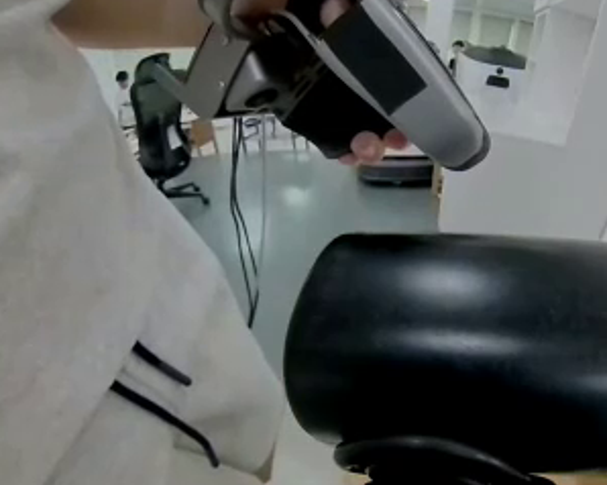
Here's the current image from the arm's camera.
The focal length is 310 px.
How much distance separates the camera from the point at 514,212, in cm? Number only. 92.6
Camera-to-point at 577,363 range, in cm? Number only. 4.7
Estimate depth: the barrel seen at 506,353. Report lengths in cm. Number only. 5.8
closest to cam between the point at 422,251 and the point at 300,223? point at 422,251
